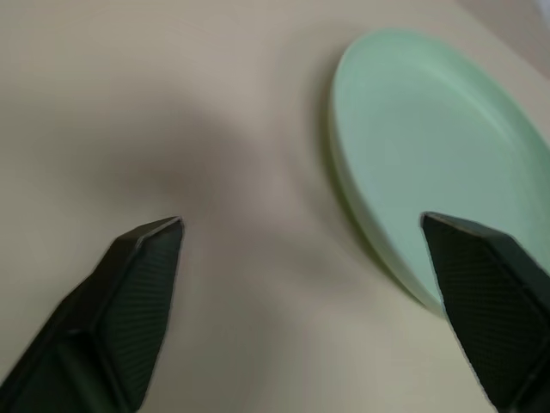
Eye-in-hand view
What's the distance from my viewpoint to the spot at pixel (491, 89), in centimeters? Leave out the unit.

25

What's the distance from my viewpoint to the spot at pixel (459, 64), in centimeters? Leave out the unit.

24

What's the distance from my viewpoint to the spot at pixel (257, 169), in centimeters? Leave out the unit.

16

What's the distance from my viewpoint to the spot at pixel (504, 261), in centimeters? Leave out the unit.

7

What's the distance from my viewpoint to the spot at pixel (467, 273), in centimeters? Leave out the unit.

8

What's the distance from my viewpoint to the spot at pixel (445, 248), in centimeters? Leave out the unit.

9

